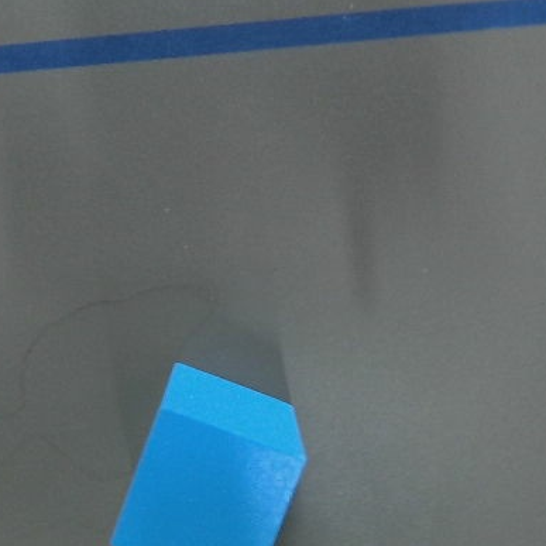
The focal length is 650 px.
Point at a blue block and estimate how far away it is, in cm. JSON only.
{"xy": [223, 459], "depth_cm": 20.0}
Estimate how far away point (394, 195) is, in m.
0.244
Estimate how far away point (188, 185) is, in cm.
24.6
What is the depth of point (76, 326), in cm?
25.3
